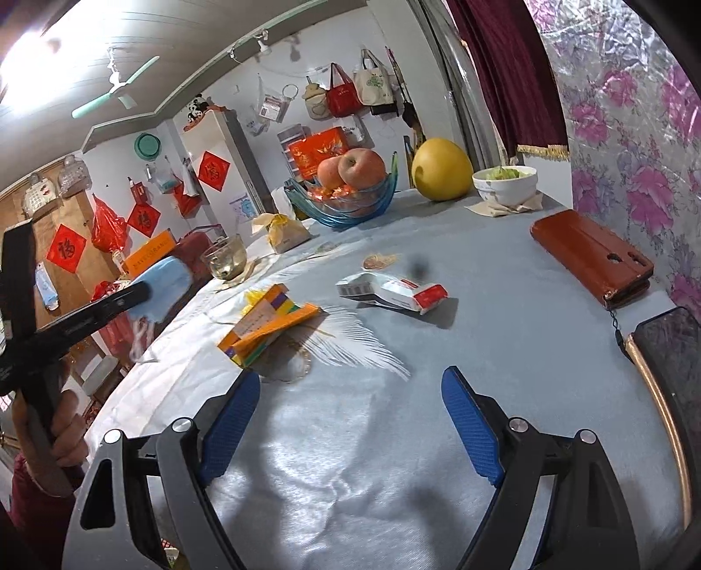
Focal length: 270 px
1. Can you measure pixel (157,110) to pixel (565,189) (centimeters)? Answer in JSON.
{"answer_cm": 322.1}
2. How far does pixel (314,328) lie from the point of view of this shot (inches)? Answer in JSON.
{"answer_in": 10.8}
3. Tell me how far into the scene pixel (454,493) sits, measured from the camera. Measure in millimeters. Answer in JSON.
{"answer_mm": 104}
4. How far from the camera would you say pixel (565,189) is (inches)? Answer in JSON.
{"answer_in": 19.8}
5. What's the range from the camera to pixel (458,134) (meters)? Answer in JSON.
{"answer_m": 1.730}
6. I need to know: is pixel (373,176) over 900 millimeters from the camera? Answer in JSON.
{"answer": false}
